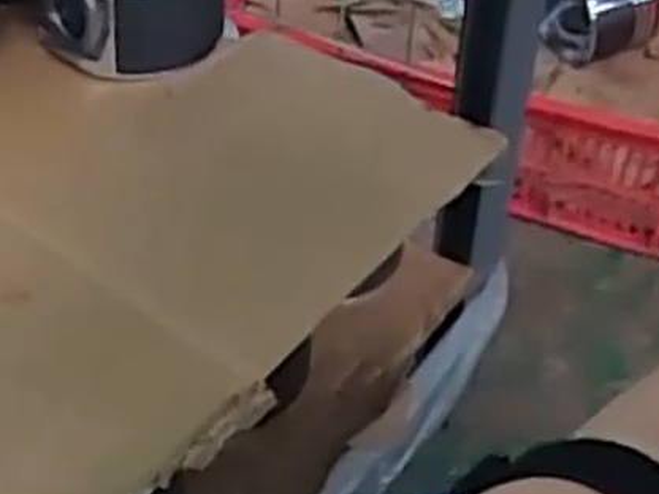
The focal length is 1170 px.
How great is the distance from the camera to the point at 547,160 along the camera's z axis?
119.6 centimetres

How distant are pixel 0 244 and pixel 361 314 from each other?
222 mm

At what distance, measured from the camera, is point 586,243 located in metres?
1.18

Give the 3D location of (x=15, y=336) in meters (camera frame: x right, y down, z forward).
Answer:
(-0.145, 0.041, 0.526)

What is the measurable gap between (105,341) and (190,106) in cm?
16.4

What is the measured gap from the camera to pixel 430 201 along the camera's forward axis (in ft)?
2.01

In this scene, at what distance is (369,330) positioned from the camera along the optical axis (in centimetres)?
68.5

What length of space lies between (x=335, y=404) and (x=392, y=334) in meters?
0.07

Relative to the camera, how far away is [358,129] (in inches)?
25.59

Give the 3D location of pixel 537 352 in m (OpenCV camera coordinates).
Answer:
(0.185, 0.095, 1.090)

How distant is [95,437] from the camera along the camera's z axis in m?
0.50

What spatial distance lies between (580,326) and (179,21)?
22.93 inches

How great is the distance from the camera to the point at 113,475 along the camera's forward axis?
1.601 feet

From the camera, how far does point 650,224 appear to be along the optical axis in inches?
46.21

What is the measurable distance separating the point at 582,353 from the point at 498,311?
1.151 feet

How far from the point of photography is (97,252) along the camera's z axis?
569mm

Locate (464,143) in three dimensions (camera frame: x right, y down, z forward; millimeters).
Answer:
(71, -56, 646)

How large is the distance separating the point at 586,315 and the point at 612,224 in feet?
0.34
